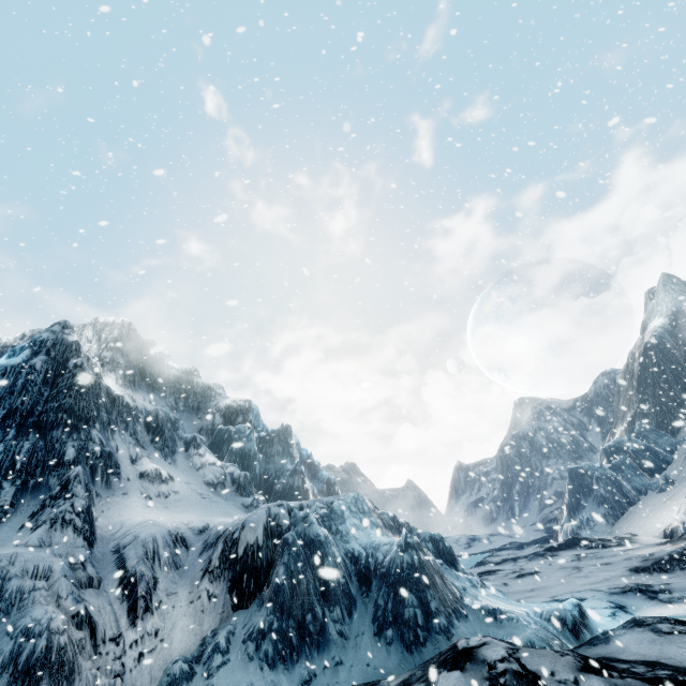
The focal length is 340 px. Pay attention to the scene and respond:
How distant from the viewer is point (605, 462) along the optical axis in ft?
153

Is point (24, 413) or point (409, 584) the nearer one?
point (409, 584)

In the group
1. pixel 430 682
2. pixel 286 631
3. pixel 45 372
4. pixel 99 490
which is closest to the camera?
pixel 430 682

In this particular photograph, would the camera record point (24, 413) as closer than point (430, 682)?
No

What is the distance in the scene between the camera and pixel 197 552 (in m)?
12.9

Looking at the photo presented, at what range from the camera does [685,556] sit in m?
15.8

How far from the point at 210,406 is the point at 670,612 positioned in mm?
35869

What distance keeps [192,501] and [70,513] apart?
9.22 m

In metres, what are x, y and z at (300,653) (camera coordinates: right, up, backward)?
(-1.13, -8.27, -9.14)

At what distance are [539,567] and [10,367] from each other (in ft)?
114

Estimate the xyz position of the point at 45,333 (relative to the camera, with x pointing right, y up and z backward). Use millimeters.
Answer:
(-19322, 592, -22281)

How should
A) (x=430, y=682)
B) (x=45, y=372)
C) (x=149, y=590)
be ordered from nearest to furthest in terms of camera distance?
(x=430, y=682), (x=149, y=590), (x=45, y=372)

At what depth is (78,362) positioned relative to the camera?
70.3 ft

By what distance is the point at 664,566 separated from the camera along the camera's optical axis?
16.0m

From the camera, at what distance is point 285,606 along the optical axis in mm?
9992

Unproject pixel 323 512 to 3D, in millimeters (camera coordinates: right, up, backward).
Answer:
(-805, -6900, -13930)

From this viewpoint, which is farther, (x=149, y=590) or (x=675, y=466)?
(x=675, y=466)

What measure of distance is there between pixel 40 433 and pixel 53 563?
11.3 m

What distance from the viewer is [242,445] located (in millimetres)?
29859

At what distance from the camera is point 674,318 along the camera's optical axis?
2048 inches

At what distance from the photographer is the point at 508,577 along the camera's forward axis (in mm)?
20297

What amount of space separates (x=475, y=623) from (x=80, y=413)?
2189 cm

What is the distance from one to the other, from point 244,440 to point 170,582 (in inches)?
772
